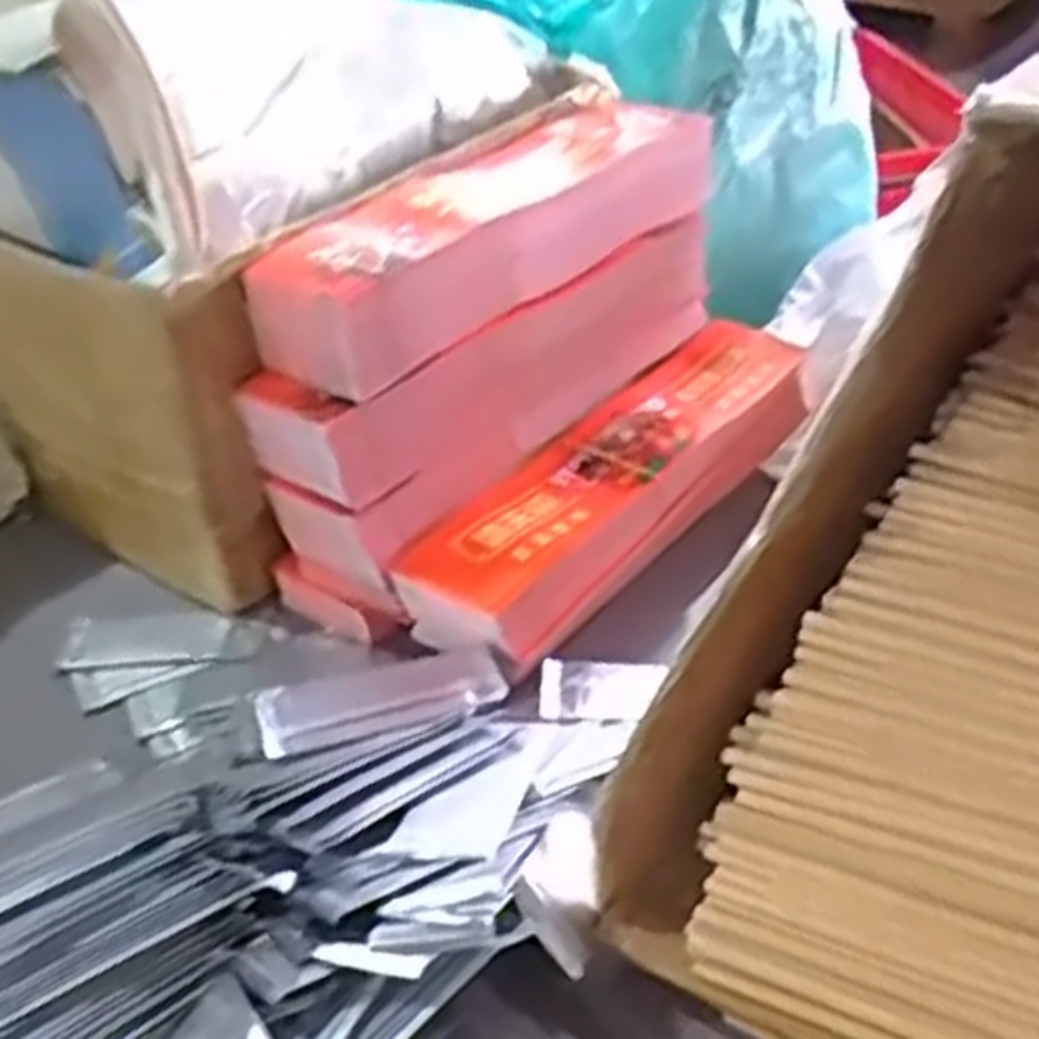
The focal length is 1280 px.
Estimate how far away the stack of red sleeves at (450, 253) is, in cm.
76.8
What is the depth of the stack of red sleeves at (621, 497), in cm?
80.3
